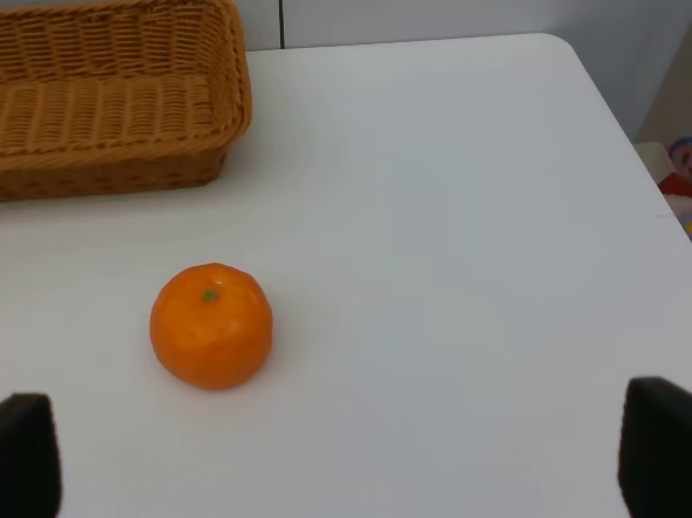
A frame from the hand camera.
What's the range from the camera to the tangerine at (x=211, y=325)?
Looks like 0.388 metres.
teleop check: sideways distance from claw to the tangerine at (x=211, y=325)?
Something like 0.061 metres to the left.
